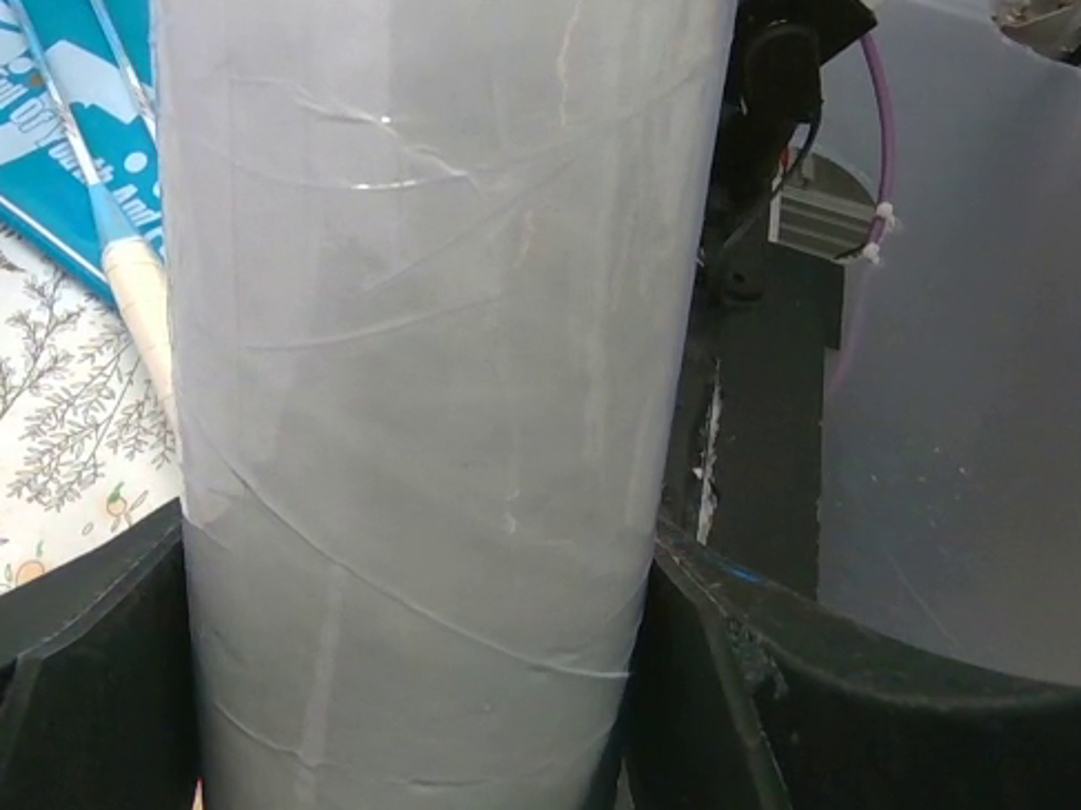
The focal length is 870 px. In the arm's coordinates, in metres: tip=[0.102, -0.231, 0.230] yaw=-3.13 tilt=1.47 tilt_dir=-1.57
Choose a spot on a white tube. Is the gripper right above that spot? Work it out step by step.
White tube: at (442, 67)
Where the gripper would land: (414, 501)
Offset right in the picture: about -0.009 m, ignoring height (the point only appears right of the landing spot because of the viewpoint)
Offset up in the picture: about -0.007 m, ignoring height (the point only appears above the landing spot because of the viewpoint)
Picture right, in the arm's axes = (cos(yaw), sin(yaw)) = (cos(-3.13), sin(-3.13)) = (-1.000, -0.012)
Picture up, in the arm's axes = (-sin(yaw), cos(yaw)) = (0.012, -1.000)
Move = offset right * picture right + offset up * picture up = -0.009 * (-1.000, -0.012) + (-0.007) * (0.012, -1.000) = (0.009, 0.007) m
New position = tip + move = (0.102, -0.231) + (0.009, 0.007) = (0.111, -0.224) m
Length of the move = sqrt(0.009^2 + 0.007^2) = 0.011 m
Lined up (within 0.02 m)? 0.011 < 0.02, so yes
